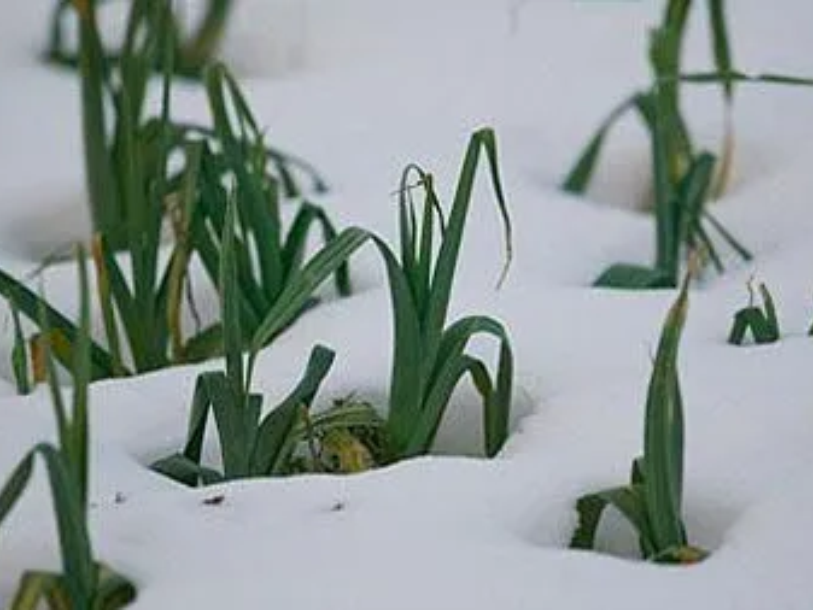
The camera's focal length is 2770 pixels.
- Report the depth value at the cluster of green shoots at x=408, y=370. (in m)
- about 2.80 meters
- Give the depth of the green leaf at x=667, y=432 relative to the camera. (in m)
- about 2.57 meters
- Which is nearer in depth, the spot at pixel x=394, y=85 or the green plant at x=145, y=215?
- the green plant at x=145, y=215
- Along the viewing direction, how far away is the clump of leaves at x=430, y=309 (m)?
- about 2.82 meters
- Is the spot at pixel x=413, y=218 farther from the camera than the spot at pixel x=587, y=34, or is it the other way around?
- the spot at pixel x=587, y=34
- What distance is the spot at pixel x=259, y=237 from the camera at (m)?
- about 3.14 meters
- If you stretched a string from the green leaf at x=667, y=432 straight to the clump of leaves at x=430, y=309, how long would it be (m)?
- about 0.35 meters
